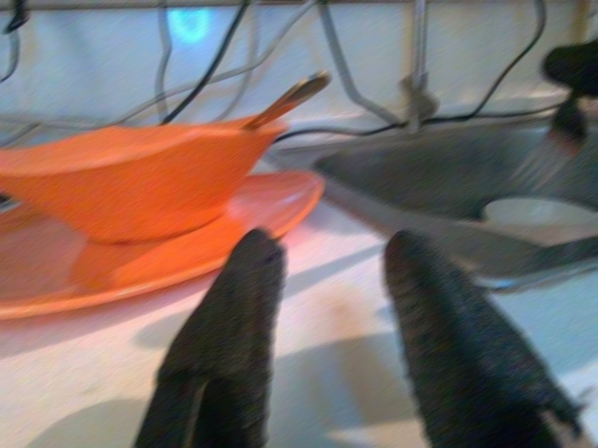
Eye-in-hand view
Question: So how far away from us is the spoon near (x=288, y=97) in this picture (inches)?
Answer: 6.8

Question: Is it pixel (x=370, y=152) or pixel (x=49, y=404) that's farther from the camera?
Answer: pixel (x=370, y=152)

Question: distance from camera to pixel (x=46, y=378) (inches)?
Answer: 4.9

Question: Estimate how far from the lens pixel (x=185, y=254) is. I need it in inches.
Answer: 7.9

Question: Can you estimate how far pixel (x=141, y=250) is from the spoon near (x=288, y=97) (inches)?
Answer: 4.6

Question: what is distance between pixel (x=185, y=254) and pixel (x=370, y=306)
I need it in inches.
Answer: 4.1

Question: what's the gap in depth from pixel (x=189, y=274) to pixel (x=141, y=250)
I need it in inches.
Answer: 1.8

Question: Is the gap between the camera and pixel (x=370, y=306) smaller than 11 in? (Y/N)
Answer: Y.

